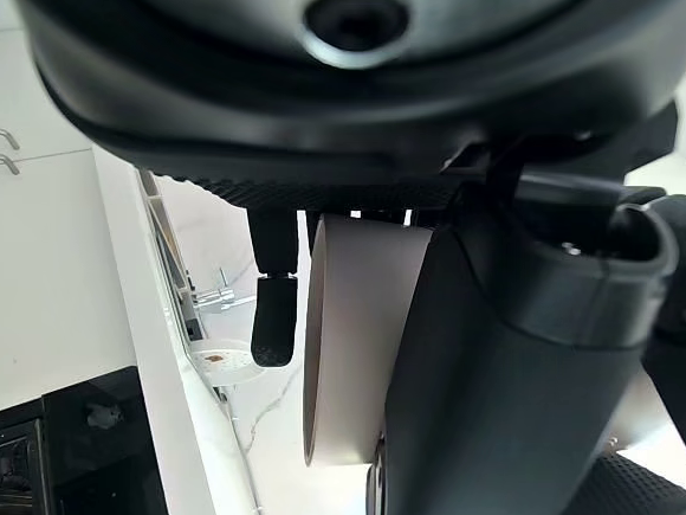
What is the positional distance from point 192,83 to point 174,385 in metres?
0.435

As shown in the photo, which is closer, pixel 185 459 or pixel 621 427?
pixel 621 427

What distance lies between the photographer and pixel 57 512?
1.141 ft

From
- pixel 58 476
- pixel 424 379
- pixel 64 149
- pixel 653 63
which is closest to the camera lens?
pixel 653 63

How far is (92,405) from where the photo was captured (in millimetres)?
395

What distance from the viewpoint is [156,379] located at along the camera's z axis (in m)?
0.406

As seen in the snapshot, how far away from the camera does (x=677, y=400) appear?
10.8cm

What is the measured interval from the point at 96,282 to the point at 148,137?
1.636ft

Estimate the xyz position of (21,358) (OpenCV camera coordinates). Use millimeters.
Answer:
(-367, 115, 418)

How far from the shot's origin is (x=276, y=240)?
0.461 ft

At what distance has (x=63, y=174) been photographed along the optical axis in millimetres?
548

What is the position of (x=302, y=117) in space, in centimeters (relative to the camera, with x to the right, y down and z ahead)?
(-0.6, -1.9, 5.1)

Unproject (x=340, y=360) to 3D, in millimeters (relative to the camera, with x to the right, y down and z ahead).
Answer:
(-1, 27, 91)

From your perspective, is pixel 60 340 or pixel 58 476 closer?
pixel 58 476

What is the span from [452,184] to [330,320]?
44 millimetres

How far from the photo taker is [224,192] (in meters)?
0.092

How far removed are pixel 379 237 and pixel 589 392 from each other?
61 mm

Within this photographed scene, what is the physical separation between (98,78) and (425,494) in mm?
90

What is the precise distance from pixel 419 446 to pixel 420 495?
0.039 ft

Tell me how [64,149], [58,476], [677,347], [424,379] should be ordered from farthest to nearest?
[64,149] > [58,476] > [677,347] > [424,379]

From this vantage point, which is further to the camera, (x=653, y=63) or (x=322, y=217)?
(x=322, y=217)

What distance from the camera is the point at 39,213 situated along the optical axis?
1.686ft

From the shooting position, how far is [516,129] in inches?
1.98
